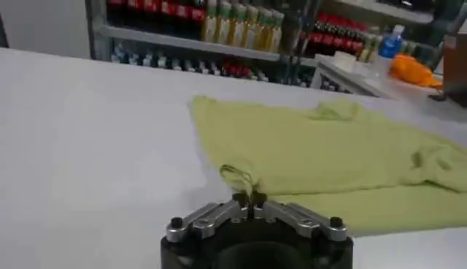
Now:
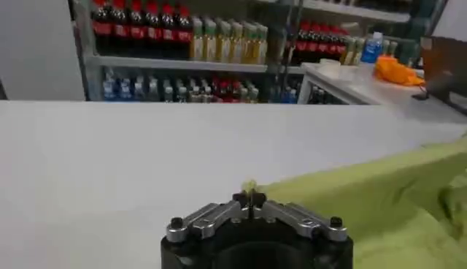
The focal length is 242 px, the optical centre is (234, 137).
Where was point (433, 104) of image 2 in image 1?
[450, 106]
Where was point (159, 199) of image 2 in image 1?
[158, 157]
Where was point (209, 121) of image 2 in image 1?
[217, 93]
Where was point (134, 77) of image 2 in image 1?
[143, 54]
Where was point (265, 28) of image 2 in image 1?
[281, 15]
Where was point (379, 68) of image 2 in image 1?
[396, 66]
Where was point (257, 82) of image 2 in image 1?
[267, 72]
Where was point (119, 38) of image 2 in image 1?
[131, 9]
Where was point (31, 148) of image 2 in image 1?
[26, 94]
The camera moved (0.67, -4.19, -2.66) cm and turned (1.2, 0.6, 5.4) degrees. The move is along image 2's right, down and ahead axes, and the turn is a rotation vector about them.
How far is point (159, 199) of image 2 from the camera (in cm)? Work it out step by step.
Same point in image 1: (158, 157)
Lens distortion: small
Corrected for the turn = (158, 157) rotated by (-1.2, -0.6, -5.4) degrees = (158, 169)
Disparity in y = 169 - 199 = -30 px
Pixels from centre = 169 - 137 = 32 px
Depth = (focal length · move down - pixels from centre · move ahead) / disparity = (242 · (-4.19) - 32 · (-2.66)) / (-30) = (-1013.98 - (-85.12)) / (-30) = -928.86 / (-30) = 31.0 cm
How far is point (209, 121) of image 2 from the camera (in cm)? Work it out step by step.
Same point in image 1: (217, 93)
Lens distortion: small
Corrected for the turn = (217, 93) rotated by (-1.2, -0.6, -5.4) degrees = (211, 100)
Disparity in y = 100 - 121 = -21 px
Pixels from centre = 100 - 137 = -37 px
Depth = (focal length · move down - pixels from centre · move ahead) / disparity = (242 · (-4.19) - (-37) · (-2.66)) / (-21) = (-1013.98 - 98.42) / (-21) = -1112.4 / (-21) = 53.0 cm
